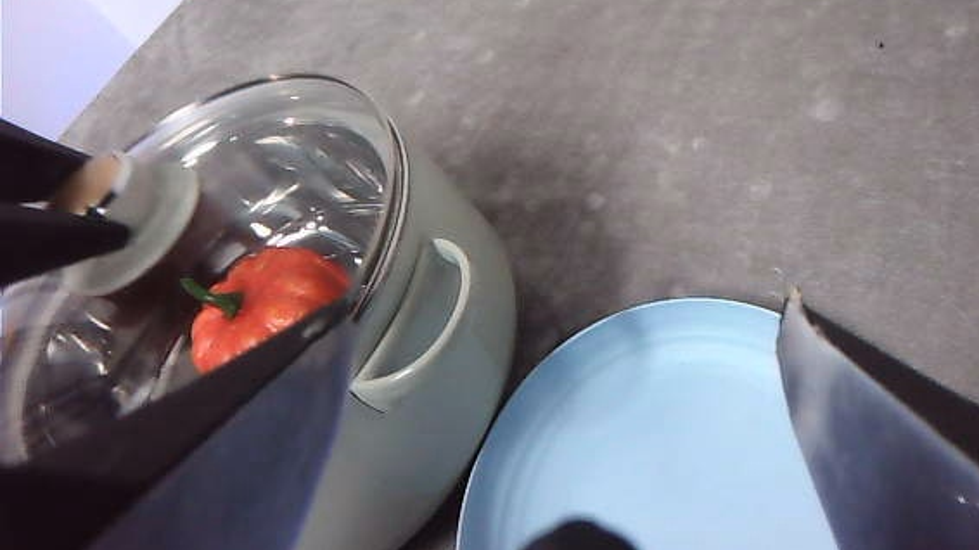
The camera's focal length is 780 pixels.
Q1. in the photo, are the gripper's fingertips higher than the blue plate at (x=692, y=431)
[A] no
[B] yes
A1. B

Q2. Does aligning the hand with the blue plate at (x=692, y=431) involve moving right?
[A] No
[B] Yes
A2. B

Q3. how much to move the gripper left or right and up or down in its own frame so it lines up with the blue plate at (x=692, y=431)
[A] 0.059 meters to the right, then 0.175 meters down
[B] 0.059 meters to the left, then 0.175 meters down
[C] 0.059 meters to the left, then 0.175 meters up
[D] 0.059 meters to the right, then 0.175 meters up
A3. A

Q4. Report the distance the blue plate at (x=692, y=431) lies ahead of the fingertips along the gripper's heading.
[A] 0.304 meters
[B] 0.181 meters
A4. B

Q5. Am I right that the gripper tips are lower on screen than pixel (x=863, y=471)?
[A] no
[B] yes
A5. A

